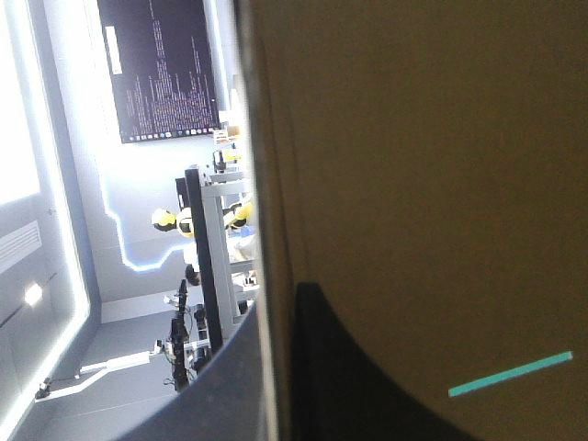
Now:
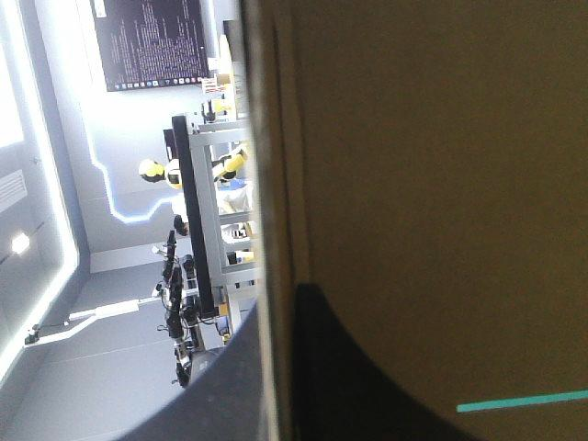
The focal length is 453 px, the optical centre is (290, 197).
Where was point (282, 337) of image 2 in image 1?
on the gripper
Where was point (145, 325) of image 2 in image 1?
[155, 378]
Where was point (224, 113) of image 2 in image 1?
[234, 162]
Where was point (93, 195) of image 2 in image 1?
[105, 244]
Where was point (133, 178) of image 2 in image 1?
[146, 228]
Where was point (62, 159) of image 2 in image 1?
[77, 210]
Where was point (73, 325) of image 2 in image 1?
[84, 379]
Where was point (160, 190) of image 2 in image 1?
[172, 239]
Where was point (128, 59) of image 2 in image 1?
[142, 112]
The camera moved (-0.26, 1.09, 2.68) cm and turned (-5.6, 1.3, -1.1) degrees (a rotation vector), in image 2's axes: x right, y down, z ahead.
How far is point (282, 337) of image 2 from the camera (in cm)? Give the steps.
Same point in image 1: it moves with the camera, so can't triangulate
Estimated depth ≈ 9.2 cm
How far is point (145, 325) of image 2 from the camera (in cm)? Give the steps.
Same point in image 1: (155, 378)
Lens distortion: small
Without the rotation = (155, 378) rotated by (5.6, -1.3, 1.1) degrees = (145, 327)
Shift in y = 327 − 325 = 2 px, too small to triangulate
Estimated depth ≈ 390.1 cm
